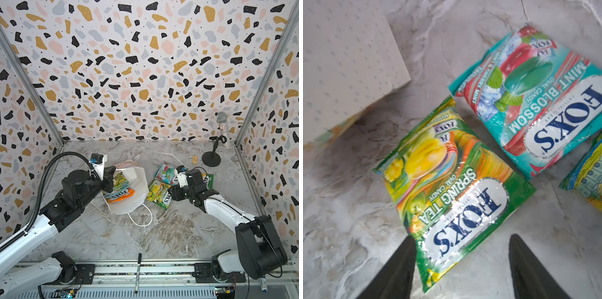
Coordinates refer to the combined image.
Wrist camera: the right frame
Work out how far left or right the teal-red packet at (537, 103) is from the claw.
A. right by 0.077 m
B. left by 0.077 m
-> A
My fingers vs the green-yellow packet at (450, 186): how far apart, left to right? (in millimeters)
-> left by 11 mm
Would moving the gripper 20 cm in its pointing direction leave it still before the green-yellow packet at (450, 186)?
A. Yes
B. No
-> B
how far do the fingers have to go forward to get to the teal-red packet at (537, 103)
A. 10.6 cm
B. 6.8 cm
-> A
